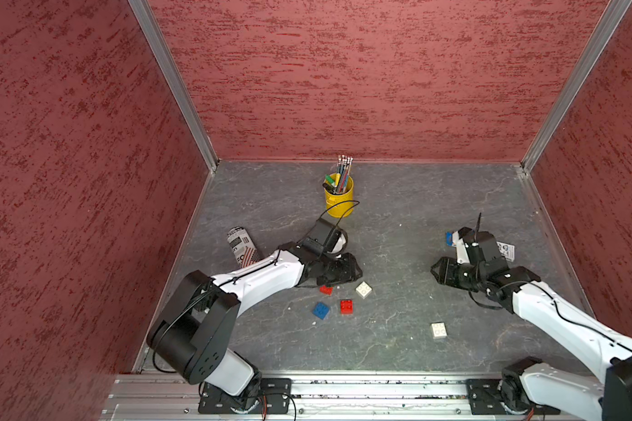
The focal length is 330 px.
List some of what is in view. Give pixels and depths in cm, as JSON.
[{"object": "blue small lego brick", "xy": [320, 310], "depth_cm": 87.3}, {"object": "pens bundle in cup", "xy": [336, 184], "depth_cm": 101.8}, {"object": "yellow pen cup", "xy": [339, 206], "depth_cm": 102.1}, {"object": "small striped can", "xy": [244, 249], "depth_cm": 96.2}]
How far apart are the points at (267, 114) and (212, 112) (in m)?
0.18
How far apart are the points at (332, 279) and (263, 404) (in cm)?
31.2
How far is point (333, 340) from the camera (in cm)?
84.0
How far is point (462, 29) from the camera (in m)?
0.88
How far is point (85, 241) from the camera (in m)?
0.68
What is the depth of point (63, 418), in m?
0.63
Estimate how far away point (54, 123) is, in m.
0.61
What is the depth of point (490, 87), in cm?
101.7
